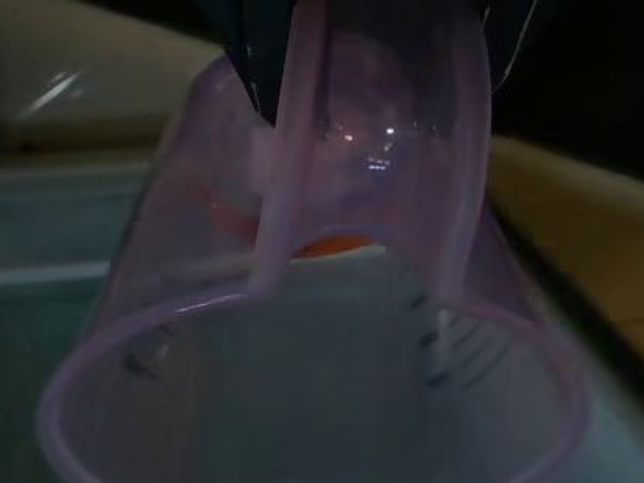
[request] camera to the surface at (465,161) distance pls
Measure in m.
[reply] 0.075
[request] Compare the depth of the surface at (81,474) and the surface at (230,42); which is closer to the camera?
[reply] surface at (230,42)
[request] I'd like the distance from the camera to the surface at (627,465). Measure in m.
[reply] 0.255
